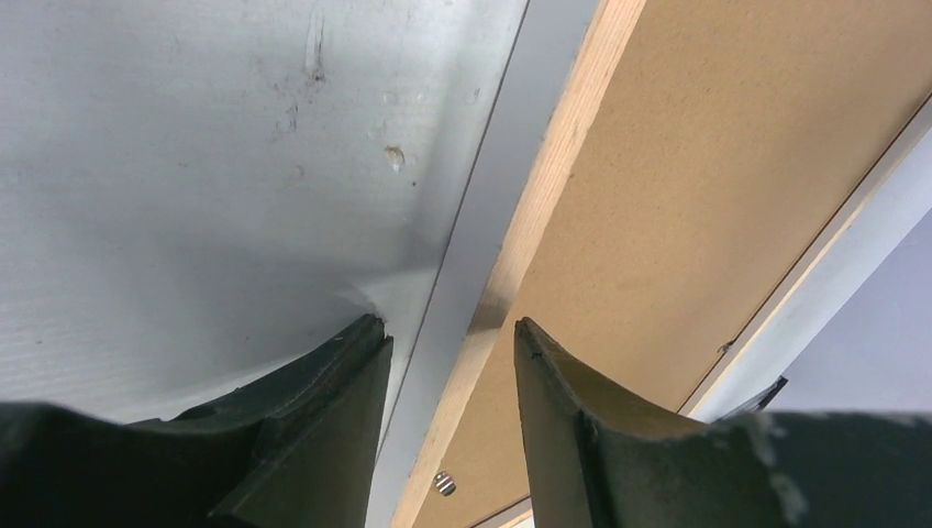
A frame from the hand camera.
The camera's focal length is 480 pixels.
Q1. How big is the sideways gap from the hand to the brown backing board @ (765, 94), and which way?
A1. right by 5.1 in

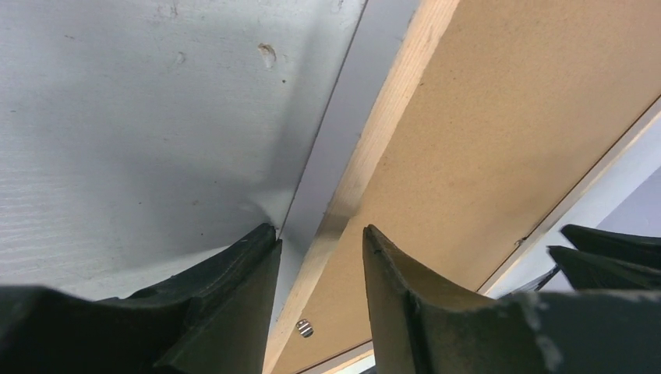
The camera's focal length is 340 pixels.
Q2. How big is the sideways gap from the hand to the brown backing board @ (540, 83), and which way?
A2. right by 4.3 in

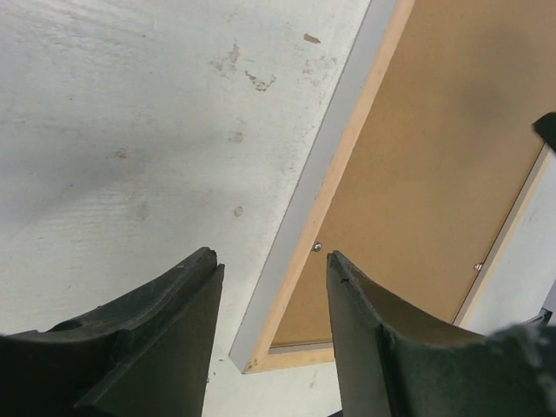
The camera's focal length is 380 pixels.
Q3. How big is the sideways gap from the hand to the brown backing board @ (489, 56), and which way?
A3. right by 7.0 in

